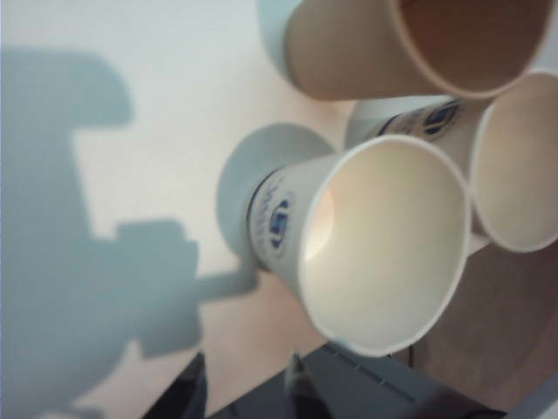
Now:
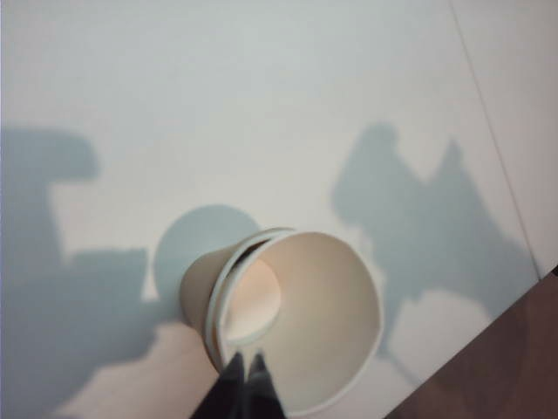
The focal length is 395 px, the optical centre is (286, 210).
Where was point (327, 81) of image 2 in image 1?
out of view
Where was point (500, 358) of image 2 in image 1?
[529, 285]
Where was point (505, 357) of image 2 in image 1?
[535, 285]
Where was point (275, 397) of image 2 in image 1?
on the gripper
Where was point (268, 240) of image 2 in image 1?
moved
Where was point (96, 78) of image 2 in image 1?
out of view
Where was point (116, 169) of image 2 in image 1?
out of view
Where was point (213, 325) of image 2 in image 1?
moved
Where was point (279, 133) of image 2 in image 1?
out of view
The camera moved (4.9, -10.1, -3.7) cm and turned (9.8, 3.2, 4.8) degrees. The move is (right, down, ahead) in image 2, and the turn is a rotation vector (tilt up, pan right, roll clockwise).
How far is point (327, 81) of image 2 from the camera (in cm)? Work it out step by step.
Same point in image 1: out of view, so can't triangulate
Depth: about 31.6 cm
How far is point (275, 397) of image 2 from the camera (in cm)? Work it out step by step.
Same point in image 1: it moves with the camera, so can't triangulate
Depth: about 8.1 cm
